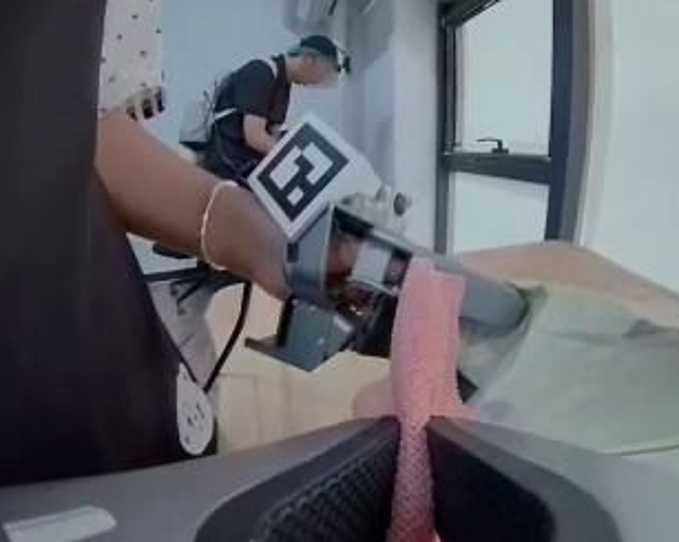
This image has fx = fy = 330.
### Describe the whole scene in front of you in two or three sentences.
My gripper is holding a piece of pink textured fabric, with pale green fabric lying to the right. Close by, a person wearing a bracelet has a hand at a mechanical device with a black-and-white marker on it. Behind them, someone in a dark shirt and cap stands in a pale-walled room with a dark-framed window.

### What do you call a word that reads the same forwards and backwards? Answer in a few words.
It's called a palindrome.

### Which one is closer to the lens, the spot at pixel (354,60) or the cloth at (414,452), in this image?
cloth at (414,452)

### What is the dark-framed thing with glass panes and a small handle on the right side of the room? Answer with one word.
Window

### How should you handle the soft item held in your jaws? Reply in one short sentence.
Keep a gentle but steady grip so the fabric doesn't slip or get snagged.

